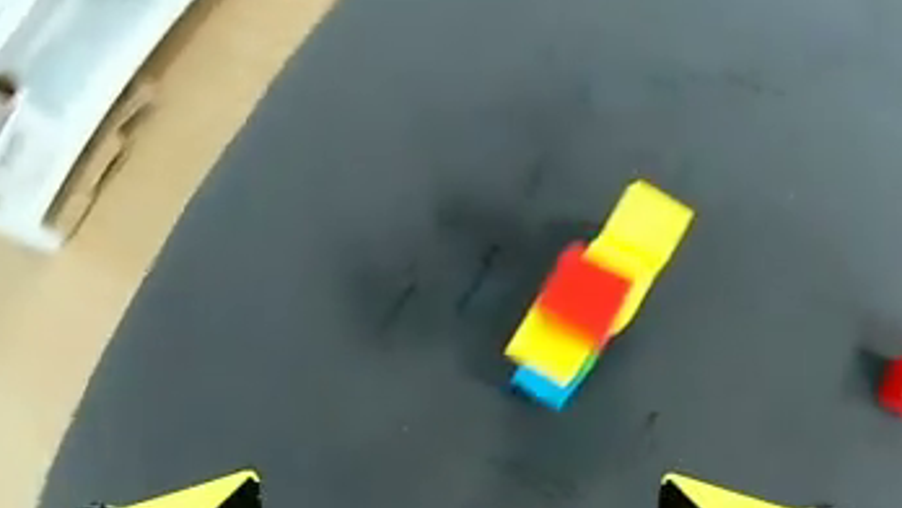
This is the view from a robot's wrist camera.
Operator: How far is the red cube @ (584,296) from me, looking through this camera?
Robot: 20.0 cm
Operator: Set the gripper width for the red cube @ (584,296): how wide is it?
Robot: 2.9 cm
